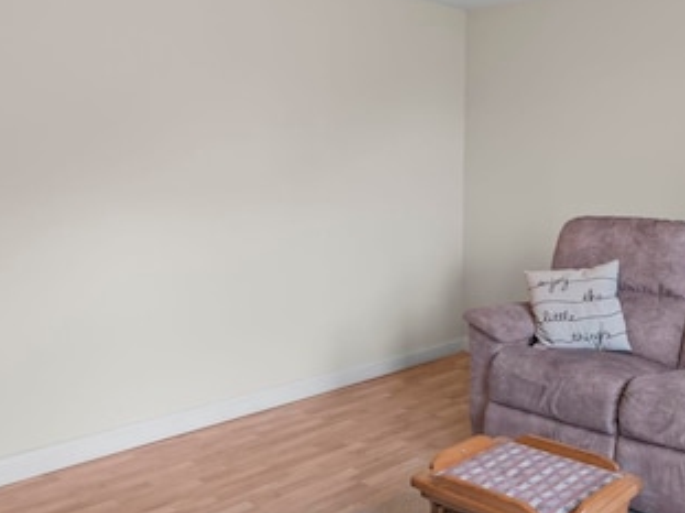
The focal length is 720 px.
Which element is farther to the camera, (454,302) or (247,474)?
(454,302)

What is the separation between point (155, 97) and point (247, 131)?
524 mm

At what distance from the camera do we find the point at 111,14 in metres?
3.32

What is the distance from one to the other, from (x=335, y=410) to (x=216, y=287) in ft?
2.98

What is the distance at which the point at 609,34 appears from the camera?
4076mm

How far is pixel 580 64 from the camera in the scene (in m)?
4.24

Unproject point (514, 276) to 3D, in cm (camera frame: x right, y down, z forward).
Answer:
(116, 13, 478)

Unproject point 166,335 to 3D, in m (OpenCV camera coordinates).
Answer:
(-0.82, 0.36, 3.67)

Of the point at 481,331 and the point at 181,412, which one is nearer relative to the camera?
the point at 481,331

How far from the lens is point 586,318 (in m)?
3.07

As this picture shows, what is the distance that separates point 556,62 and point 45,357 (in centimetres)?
324

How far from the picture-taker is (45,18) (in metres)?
3.15

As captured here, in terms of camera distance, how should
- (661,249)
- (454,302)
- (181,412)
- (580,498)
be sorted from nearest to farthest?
(580,498) < (661,249) < (181,412) < (454,302)

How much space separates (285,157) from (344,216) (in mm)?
556

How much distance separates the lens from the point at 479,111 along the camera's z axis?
4879mm

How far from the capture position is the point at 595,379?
2.71 m

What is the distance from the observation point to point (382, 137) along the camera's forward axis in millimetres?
4486

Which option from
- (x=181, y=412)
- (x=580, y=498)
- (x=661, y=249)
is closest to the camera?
(x=580, y=498)

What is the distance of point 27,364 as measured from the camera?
10.7ft

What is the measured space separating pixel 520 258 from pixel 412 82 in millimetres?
1365

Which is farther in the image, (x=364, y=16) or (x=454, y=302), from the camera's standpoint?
(x=454, y=302)

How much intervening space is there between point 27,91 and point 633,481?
2.75 meters

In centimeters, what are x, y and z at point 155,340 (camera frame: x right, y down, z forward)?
(-86, 38, 364)
